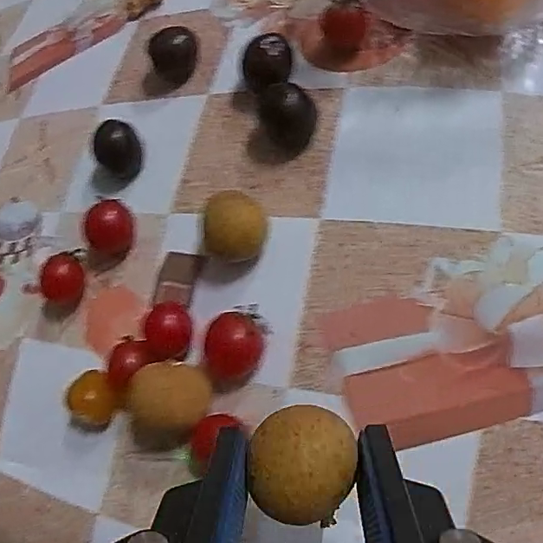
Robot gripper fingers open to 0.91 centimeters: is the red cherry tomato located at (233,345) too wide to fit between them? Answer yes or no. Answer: Yes
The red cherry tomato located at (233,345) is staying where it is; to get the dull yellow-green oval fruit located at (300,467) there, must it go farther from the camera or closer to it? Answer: Farther
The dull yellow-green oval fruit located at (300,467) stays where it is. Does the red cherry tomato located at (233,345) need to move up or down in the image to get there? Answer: Down
